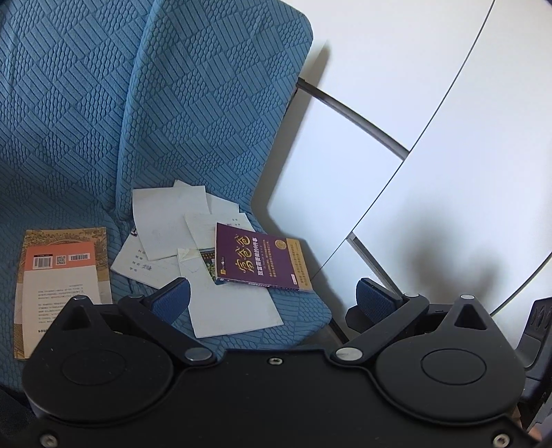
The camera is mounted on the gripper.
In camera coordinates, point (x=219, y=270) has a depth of 481 millimeters.
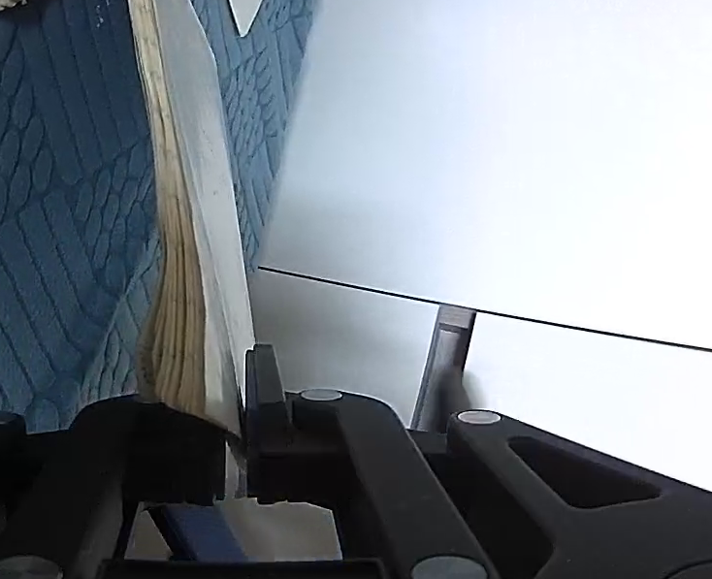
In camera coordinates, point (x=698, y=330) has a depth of 453 millimeters.
